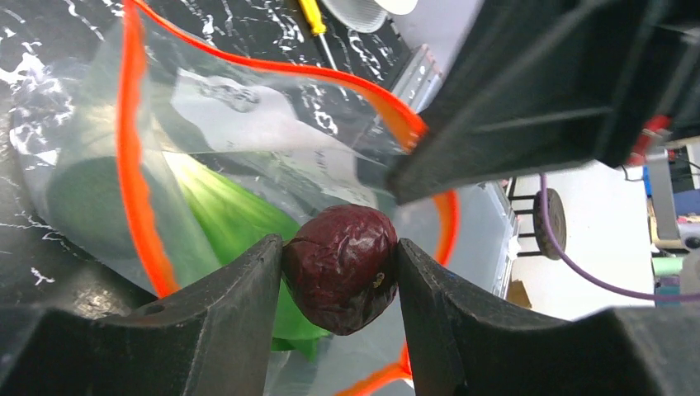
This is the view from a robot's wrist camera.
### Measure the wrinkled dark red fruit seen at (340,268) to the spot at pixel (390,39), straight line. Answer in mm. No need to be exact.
586 mm

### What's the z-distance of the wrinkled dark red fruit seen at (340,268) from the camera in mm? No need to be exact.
127 mm

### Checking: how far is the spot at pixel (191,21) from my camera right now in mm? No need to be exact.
353 mm

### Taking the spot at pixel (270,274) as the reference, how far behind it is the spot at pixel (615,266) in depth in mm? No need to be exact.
2113 mm

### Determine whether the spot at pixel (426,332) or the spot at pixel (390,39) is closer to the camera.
The spot at pixel (426,332)

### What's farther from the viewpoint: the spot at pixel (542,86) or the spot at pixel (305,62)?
The spot at pixel (305,62)

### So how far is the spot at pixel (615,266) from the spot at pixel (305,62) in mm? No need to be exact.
2583 mm

